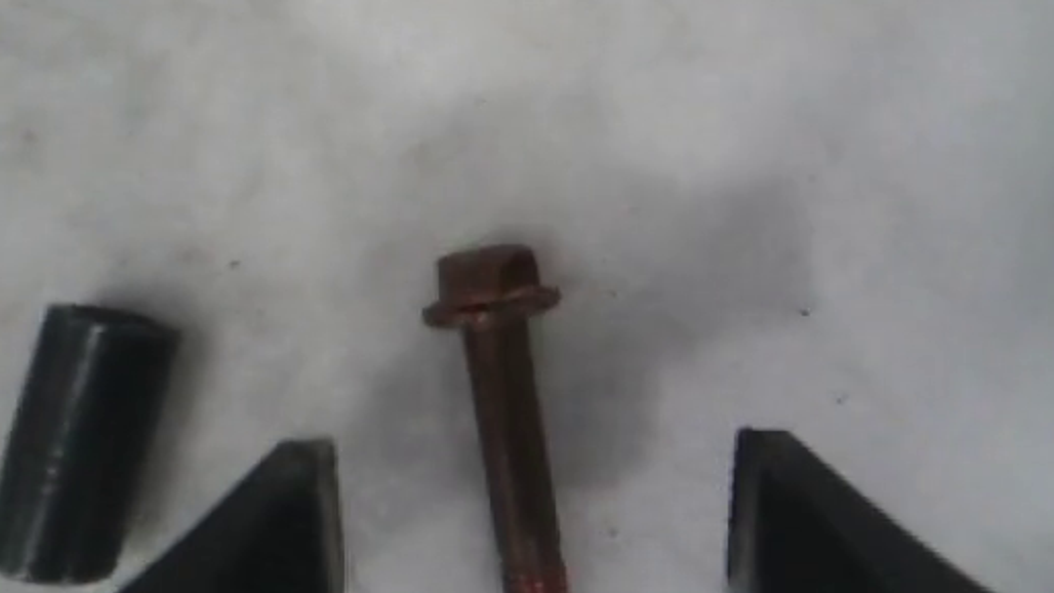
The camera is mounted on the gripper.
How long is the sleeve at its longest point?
roughly 0.036 m
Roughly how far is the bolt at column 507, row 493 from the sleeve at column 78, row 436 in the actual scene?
roughly 0.058 m
